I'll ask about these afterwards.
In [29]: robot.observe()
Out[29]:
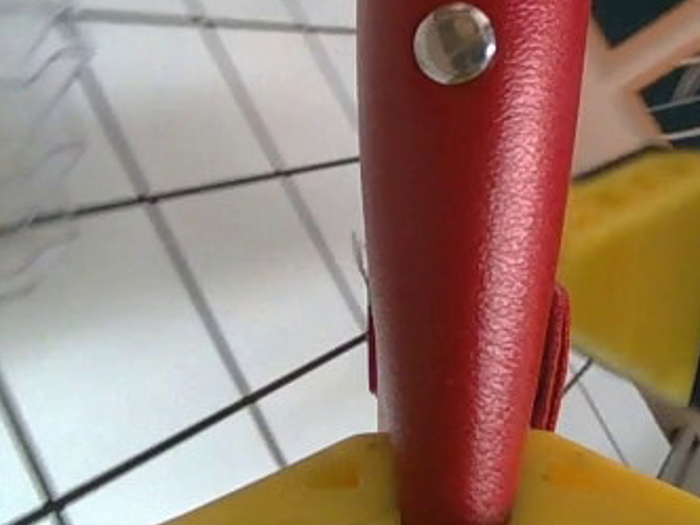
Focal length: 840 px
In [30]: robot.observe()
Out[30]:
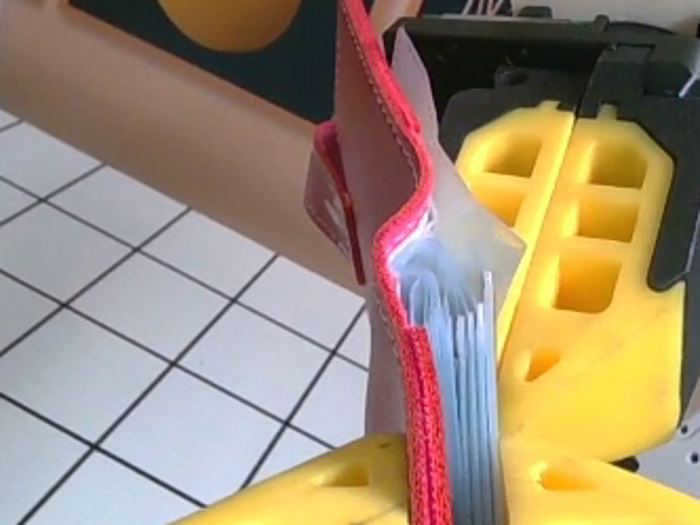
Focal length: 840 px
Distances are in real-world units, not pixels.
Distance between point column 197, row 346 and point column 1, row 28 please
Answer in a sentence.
As the crow flies, point column 197, row 346 to point column 1, row 28 is 18.2 inches.
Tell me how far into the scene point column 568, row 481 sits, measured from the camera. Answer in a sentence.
Looking through the camera, point column 568, row 481 is about 3.2 inches away.
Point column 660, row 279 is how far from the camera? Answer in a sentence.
Point column 660, row 279 appears at a camera distance of 5.1 inches.
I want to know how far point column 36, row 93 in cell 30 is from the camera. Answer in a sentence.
In camera coordinates, point column 36, row 93 in cell 30 has a depth of 36.8 inches.
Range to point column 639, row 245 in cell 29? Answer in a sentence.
The camera's distance to point column 639, row 245 in cell 29 comes out to 6.5 inches.
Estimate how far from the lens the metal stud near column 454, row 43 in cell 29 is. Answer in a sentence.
Along the camera's viewing axis, the metal stud near column 454, row 43 in cell 29 is 2.6 inches out.
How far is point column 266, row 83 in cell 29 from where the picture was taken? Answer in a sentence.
From the lens, point column 266, row 83 in cell 29 is about 19.5 inches away.
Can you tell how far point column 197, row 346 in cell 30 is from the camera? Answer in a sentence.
The distance between the lens and point column 197, row 346 in cell 30 is 27.5 inches.
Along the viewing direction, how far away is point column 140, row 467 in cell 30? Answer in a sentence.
From the lens, point column 140, row 467 in cell 30 is about 23.4 inches away.
